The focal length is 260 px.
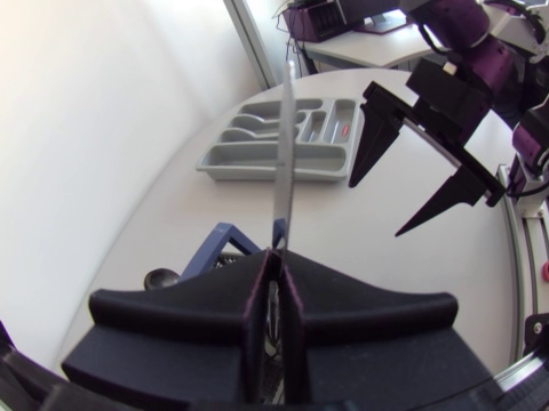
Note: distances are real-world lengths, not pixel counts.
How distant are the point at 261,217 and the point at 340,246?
0.170 metres

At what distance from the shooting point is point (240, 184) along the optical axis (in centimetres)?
59.5

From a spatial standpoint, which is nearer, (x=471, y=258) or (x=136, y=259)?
(x=471, y=258)

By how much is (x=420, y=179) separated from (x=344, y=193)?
0.489 ft

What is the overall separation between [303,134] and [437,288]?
42.3 cm

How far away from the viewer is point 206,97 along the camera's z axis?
3.089 ft

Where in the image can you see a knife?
(286, 160)

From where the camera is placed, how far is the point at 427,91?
137 millimetres

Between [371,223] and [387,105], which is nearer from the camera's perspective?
[387,105]

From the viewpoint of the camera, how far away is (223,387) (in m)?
0.031

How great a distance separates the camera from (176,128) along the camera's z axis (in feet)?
2.713

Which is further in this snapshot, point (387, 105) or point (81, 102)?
point (81, 102)

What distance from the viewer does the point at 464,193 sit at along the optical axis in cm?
16.6

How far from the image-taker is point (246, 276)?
70mm

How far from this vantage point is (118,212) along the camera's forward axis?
25.69 inches

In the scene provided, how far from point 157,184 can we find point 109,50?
1.460ft

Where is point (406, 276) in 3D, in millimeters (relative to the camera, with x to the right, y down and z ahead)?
(192, 107, 334)

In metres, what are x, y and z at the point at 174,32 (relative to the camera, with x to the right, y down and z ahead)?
(-0.368, -0.624, 0.739)
